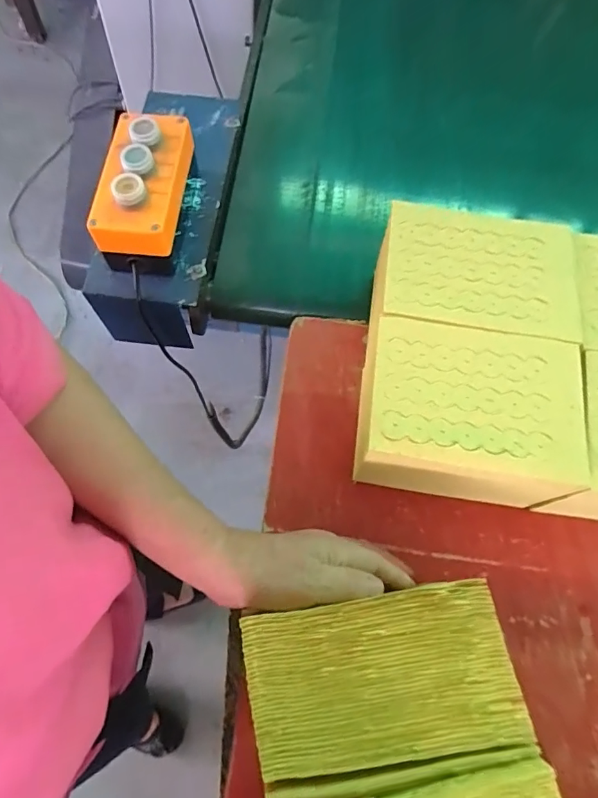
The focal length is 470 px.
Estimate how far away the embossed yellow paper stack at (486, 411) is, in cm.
40.6
